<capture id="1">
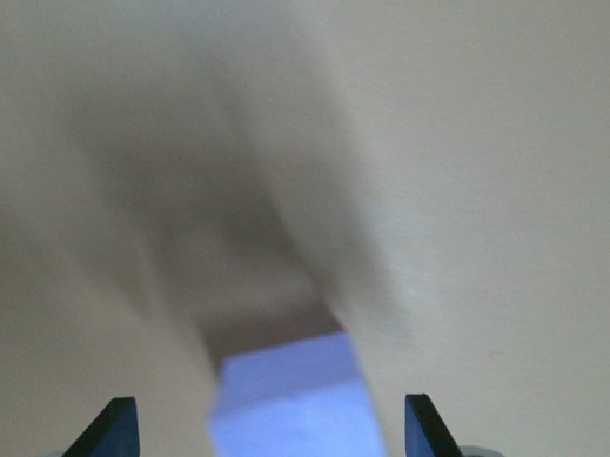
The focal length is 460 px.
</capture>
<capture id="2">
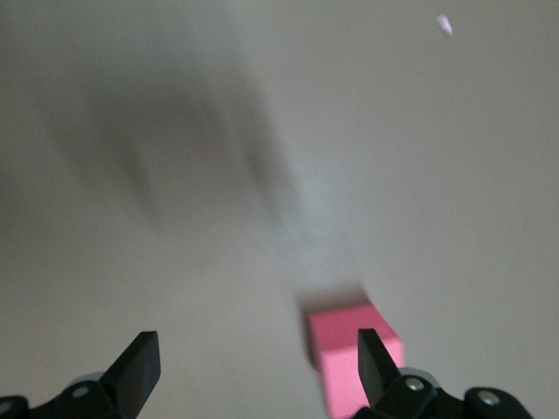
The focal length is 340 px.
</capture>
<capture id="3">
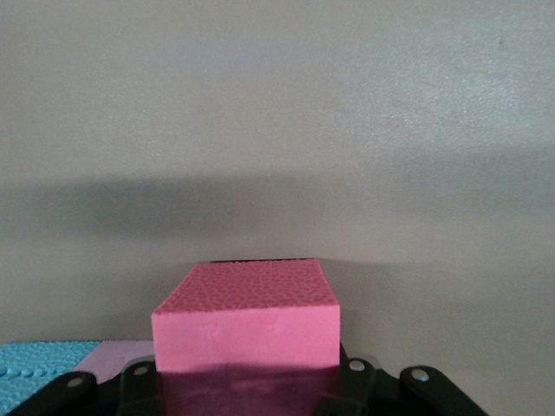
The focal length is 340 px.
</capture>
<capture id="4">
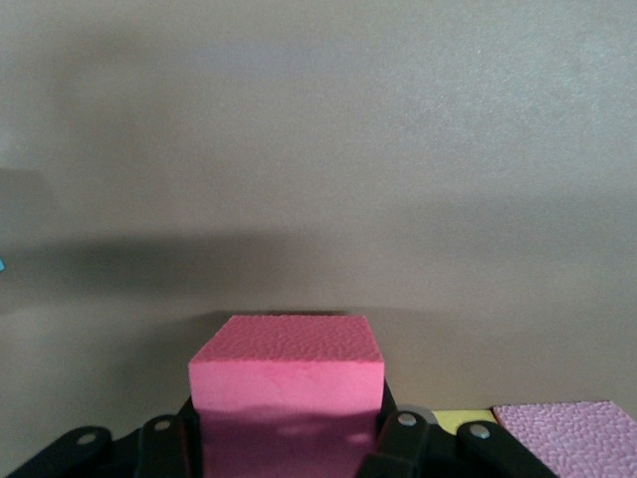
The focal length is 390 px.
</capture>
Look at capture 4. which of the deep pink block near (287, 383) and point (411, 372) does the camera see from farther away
Point (411, 372) is farther.

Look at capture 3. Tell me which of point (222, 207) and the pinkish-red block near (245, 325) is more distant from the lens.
The farther one is point (222, 207).

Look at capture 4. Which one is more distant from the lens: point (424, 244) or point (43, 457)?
Point (424, 244) is further away.

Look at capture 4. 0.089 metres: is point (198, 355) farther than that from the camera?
Yep.

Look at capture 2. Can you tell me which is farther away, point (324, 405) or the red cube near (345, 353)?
Point (324, 405), I'd say.

